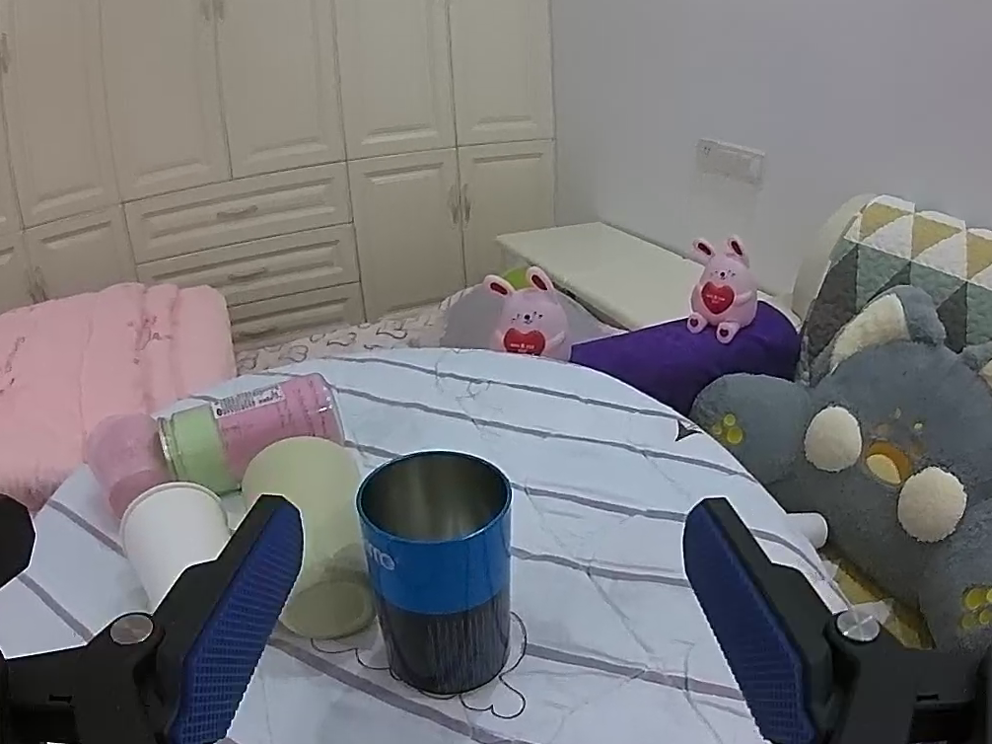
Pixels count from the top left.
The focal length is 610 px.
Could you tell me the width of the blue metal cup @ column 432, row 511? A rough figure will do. Probably around 60 mm.
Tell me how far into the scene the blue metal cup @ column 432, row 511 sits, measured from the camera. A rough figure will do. Maybe 283 mm.
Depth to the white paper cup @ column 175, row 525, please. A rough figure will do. The white paper cup @ column 175, row 525 sits about 300 mm away.
